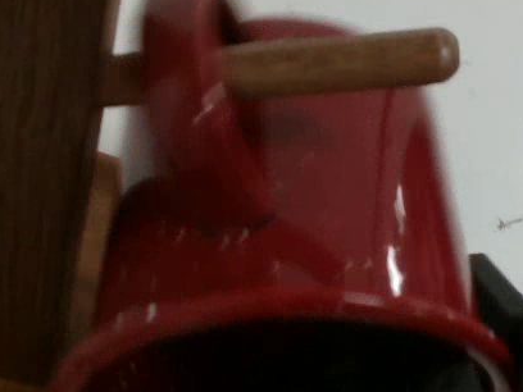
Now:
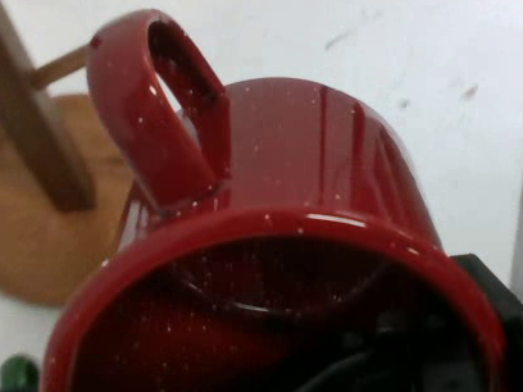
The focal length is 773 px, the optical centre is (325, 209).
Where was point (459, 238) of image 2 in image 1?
out of view
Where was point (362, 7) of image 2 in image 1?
out of view
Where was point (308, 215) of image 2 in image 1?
moved
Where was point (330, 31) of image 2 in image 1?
[503, 209]
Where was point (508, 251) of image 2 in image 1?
out of view
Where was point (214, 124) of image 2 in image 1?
moved
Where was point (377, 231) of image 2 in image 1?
moved
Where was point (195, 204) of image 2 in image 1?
moved
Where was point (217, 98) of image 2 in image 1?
moved
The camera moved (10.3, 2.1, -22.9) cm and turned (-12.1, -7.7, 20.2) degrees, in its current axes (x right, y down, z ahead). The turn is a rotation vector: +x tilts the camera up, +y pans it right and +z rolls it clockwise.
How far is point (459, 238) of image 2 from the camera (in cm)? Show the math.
Same point in image 1: out of view, so can't triangulate
Depth ≈ 48.9 cm
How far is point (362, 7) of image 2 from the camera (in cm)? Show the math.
Same point in image 1: out of view, so can't triangulate
Depth ≈ 56.2 cm
